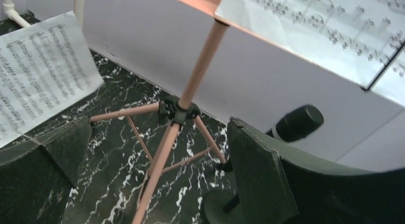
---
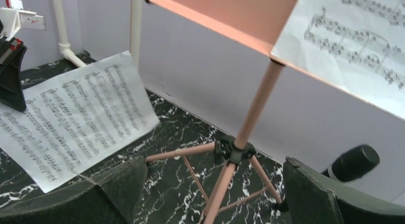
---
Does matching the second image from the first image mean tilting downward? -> No
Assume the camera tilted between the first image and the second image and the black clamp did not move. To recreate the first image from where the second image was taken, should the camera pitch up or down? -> Down
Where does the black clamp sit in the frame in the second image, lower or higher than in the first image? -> Lower
